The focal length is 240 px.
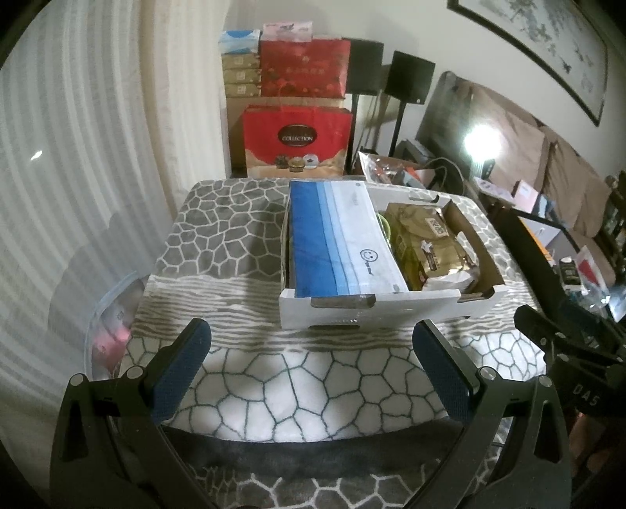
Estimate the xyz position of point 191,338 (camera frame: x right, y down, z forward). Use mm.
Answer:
(-48, 35, 85)

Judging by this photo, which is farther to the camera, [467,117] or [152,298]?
[467,117]

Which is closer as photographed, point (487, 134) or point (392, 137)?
point (487, 134)

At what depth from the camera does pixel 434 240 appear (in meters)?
0.250

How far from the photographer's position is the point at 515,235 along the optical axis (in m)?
0.351

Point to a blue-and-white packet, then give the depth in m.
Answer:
[337, 239], 0.242 m

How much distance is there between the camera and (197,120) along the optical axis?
0.418 metres

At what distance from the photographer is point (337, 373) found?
0.204m

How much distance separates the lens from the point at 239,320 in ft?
0.775

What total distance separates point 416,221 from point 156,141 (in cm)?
44.7

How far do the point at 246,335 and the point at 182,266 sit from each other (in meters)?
0.132

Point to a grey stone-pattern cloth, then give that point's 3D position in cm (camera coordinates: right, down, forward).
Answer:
(219, 235), at (-12.8, -2.4, 32.3)

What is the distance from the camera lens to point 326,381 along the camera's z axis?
0.648ft

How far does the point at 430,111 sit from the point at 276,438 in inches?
53.17

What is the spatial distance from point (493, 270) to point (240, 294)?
0.298m

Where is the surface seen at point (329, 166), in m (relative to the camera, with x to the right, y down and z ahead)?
(0.061, -0.284, 0.761)

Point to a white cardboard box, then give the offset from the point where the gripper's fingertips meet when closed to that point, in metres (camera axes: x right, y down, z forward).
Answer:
(364, 311), offset (0.047, 0.017, 0.072)

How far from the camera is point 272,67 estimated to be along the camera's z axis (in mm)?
581

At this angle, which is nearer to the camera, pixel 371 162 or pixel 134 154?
pixel 134 154

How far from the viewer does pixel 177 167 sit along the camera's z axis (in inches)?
15.34
